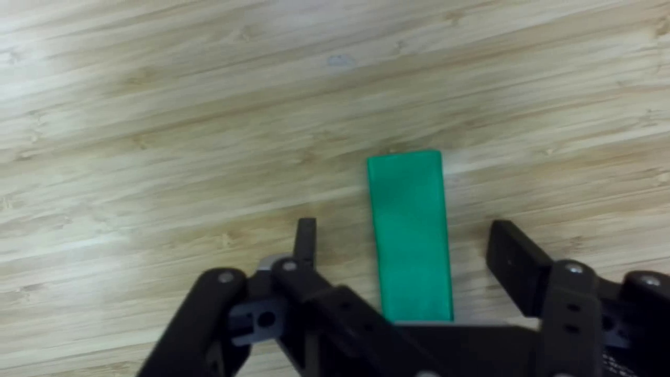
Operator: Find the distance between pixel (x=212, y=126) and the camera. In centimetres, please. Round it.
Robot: roughly 17 cm
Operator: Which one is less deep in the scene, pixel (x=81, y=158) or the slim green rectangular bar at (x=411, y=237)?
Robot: the slim green rectangular bar at (x=411, y=237)
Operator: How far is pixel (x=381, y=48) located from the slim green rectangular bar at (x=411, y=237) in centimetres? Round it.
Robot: roughly 8 cm
